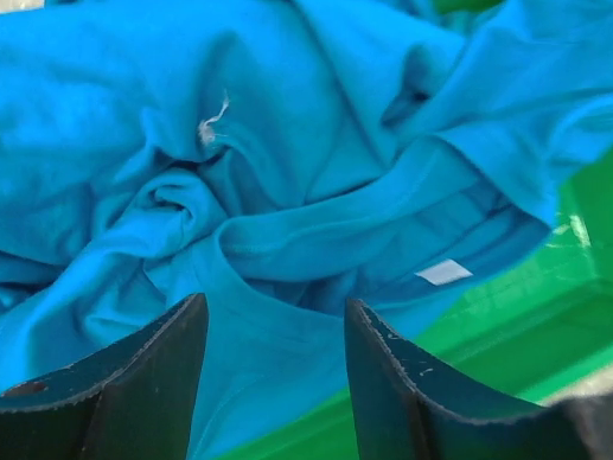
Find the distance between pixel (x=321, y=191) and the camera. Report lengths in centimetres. 24.2 centimeters.
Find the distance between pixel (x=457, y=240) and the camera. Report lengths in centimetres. 30.1 centimeters.
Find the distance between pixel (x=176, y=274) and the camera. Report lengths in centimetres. 19.7 centimeters.
